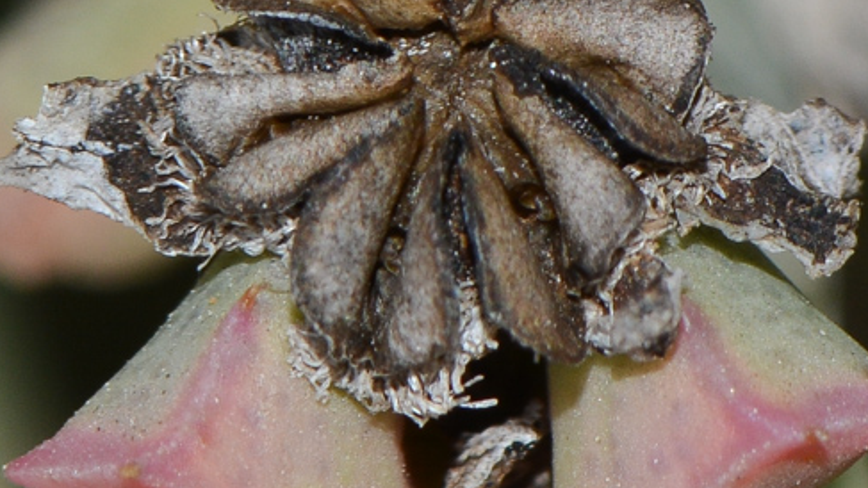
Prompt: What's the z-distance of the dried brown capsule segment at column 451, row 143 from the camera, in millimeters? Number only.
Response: 49

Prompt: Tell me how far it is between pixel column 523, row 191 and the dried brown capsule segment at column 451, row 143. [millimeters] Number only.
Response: 1

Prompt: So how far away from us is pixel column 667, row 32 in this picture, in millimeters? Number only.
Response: 48

